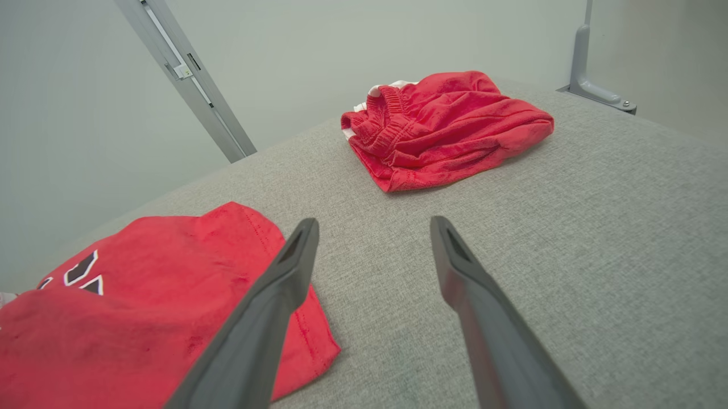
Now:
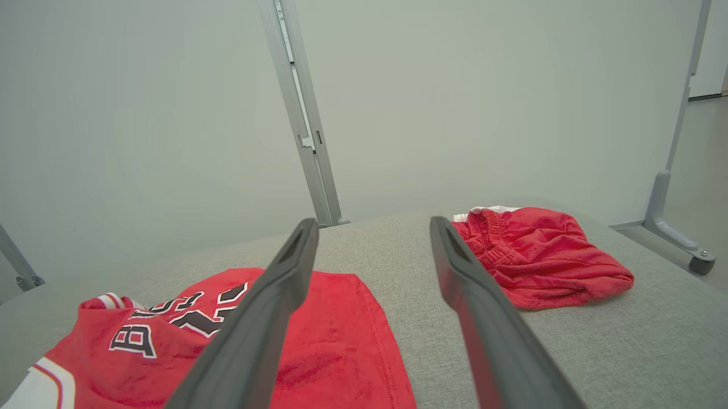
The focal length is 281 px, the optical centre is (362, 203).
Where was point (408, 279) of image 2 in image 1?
[307, 193]
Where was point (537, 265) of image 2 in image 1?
[442, 132]
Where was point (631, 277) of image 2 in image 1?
[550, 119]
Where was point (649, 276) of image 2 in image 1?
[572, 118]
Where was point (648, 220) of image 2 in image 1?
[573, 83]
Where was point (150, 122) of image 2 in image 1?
out of view
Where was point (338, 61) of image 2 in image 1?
out of view
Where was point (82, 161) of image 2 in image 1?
out of view
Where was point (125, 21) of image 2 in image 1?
out of view
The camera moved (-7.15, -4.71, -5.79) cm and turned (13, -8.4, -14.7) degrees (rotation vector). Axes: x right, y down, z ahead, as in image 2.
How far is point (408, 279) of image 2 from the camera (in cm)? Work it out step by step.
Same point in image 1: (307, 193)
Lens distortion: small
Corrected for the turn = (307, 193) rotated by (-13, 8.4, 14.7) degrees = (344, 248)
Disparity in x = 344 - 408 = -64 px
Pixels from centre = 344 - 362 = -18 px
Depth = (focal length × move right - pixels from centre × move ahead) / disparity = (281 × (-7.15) - (-18) × (-5.79)) / (-64) = (-2009.15 - 104.22) / (-64) = -2113.37 / (-64) = 33.0 cm
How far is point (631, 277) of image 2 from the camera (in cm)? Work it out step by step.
Same point in image 1: (550, 119)
Lens distortion: too large to triangulate
Depth ≈ 26.6 cm
